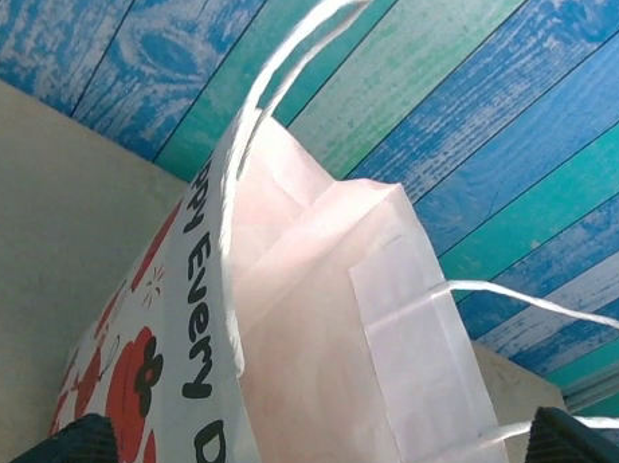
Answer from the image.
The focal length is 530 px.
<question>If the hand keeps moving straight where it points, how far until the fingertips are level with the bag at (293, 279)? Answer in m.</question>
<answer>0.224 m ahead.</answer>
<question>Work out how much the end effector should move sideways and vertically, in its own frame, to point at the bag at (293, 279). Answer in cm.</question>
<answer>You'd move 1.8 cm left and 9.3 cm down.</answer>
